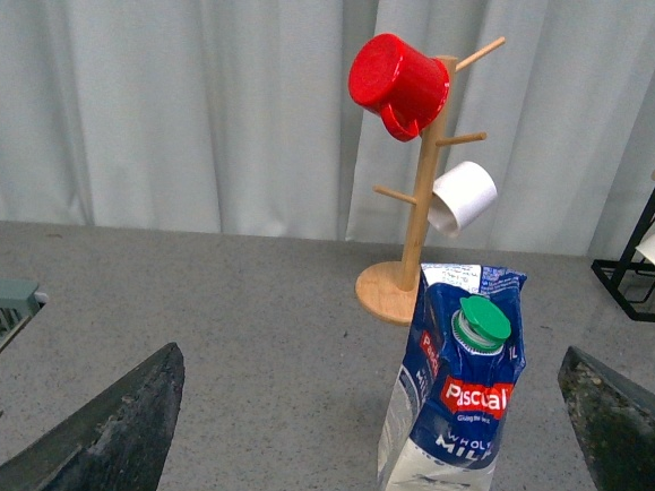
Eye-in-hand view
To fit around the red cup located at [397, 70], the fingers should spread 4 in.
